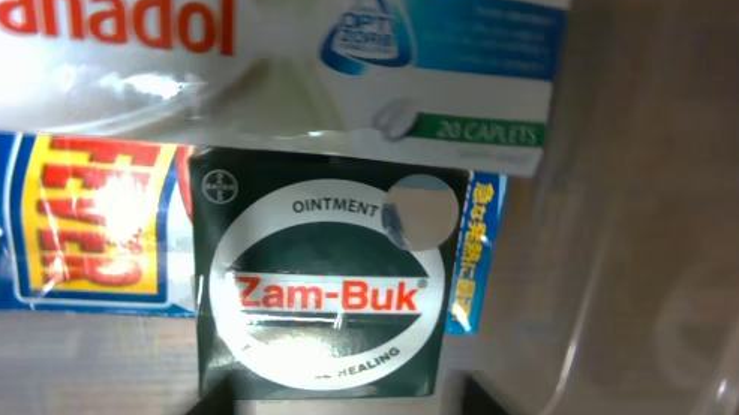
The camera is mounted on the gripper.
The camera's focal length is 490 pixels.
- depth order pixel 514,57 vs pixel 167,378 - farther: pixel 167,378
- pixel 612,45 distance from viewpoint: 6.4in
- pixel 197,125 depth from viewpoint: 4.1in
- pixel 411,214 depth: 4.3in
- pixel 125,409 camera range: 6.9in
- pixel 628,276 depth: 7.5in
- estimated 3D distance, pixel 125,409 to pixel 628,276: 7.8in
